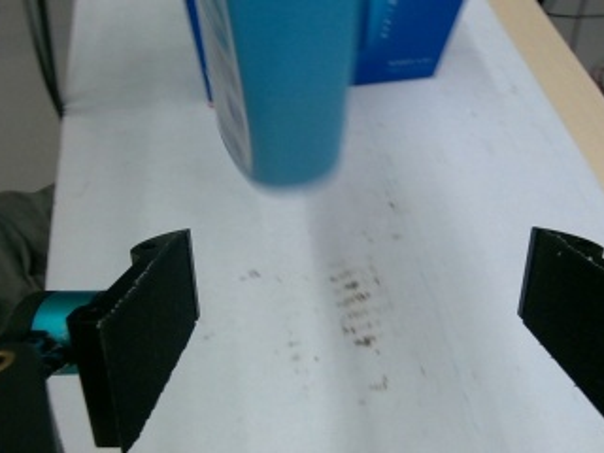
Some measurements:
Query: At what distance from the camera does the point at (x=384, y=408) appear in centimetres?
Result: 29
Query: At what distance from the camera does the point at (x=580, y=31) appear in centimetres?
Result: 146
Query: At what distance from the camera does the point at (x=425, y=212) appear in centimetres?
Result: 36
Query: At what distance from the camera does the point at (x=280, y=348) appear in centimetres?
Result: 31
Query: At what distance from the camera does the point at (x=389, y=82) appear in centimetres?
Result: 44
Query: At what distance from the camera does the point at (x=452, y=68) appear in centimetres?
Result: 45
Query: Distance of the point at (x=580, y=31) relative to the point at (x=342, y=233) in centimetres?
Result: 165
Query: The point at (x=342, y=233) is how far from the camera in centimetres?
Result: 35
